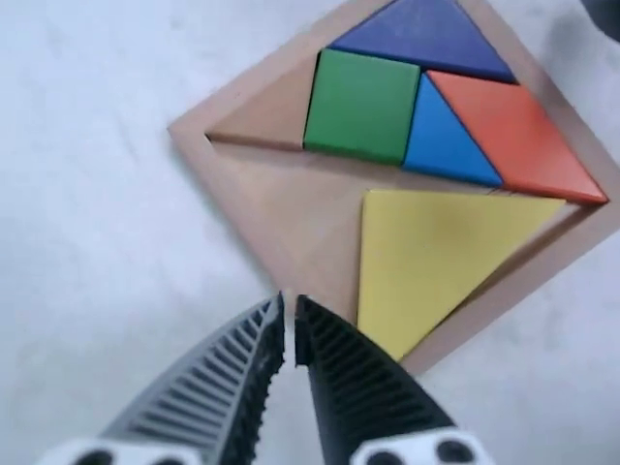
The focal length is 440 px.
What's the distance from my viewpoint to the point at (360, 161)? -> 0.155 meters.
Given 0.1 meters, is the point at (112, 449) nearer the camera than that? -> Yes.
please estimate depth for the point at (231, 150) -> 0.156 meters.
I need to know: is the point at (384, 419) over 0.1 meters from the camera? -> No.
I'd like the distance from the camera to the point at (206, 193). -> 0.157 meters.
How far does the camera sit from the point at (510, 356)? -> 0.148 meters.
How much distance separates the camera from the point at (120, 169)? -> 0.159 meters.
